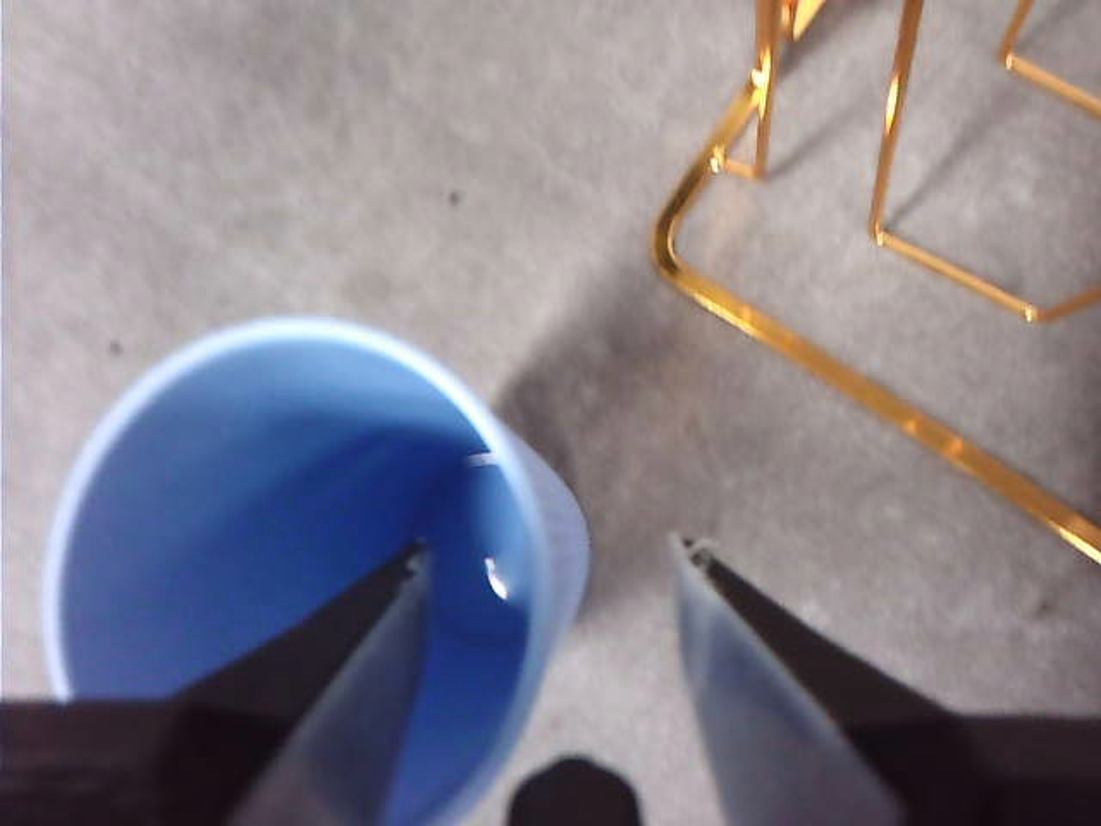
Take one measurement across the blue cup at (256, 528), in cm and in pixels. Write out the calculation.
Physical size ~ 8.0 cm
Endpoints: (77, 460), (554, 642)
Size in the image = sqrt((554 - 77)**2 + (642 - 460)**2) = 511 px
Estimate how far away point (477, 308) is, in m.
0.226
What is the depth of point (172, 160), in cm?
25.2
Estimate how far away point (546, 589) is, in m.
0.107
